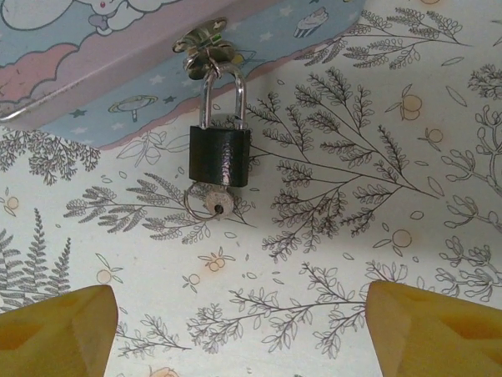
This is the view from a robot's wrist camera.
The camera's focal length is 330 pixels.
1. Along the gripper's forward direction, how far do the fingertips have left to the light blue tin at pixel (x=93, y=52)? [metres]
Close to 0.052 metres.
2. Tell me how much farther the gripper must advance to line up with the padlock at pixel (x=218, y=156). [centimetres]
Still 7.9 centimetres.
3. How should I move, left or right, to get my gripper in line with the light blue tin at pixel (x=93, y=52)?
It's left for the light blue tin at pixel (x=93, y=52).
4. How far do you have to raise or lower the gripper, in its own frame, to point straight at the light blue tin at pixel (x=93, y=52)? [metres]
For the arm to point straight at the light blue tin at pixel (x=93, y=52), its up/down shift in the gripper's frame is 0.063 metres up.
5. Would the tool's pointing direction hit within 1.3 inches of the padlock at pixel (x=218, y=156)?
yes
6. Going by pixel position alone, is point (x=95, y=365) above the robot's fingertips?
No.
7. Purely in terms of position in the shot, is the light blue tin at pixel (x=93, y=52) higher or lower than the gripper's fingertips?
The light blue tin at pixel (x=93, y=52) is higher in the shot.
